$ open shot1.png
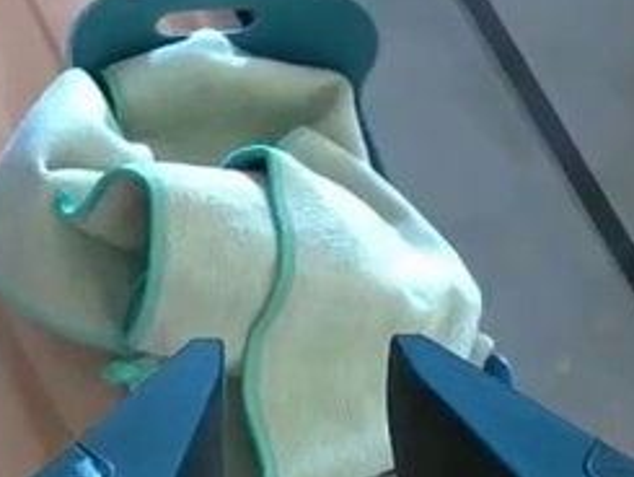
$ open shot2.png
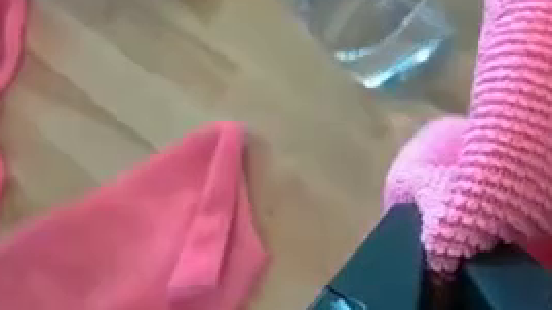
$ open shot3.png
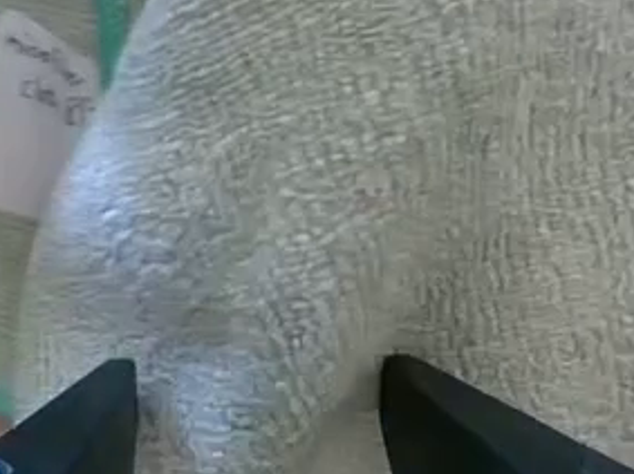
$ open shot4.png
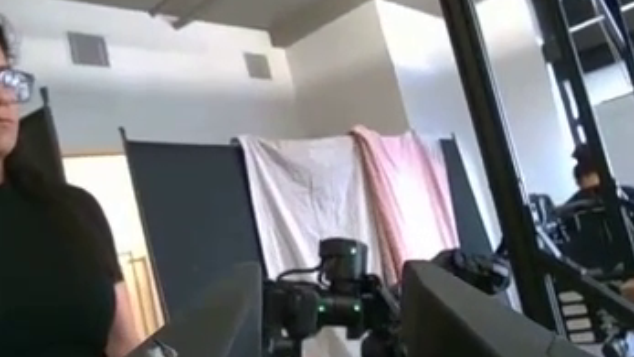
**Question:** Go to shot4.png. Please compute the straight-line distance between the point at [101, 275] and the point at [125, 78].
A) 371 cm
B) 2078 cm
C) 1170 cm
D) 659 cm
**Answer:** A

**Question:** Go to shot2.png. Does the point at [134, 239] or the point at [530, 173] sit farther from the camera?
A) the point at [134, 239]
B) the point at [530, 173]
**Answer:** A

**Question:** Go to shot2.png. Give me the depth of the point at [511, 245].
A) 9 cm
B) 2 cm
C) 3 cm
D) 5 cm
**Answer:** A

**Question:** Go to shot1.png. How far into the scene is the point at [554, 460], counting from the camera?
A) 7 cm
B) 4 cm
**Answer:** A

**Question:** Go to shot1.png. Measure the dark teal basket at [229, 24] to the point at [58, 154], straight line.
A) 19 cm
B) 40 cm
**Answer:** A

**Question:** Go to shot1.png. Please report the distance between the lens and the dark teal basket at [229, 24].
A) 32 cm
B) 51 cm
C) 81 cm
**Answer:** B

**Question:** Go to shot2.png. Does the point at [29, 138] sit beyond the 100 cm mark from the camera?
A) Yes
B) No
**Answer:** B

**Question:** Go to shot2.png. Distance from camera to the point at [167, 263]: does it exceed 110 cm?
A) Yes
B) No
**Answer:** B

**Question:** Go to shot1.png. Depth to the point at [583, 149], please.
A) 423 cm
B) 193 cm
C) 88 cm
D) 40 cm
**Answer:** B

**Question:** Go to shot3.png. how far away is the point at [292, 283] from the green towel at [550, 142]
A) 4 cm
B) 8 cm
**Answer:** A

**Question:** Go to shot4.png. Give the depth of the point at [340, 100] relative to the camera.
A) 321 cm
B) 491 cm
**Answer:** B

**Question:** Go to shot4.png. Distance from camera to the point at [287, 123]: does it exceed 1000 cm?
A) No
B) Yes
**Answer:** A

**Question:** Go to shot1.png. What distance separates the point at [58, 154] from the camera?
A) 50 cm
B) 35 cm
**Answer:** B

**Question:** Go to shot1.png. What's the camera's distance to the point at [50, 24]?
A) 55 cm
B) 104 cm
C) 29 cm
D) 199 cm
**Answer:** A

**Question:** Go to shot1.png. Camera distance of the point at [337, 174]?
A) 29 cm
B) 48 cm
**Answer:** B

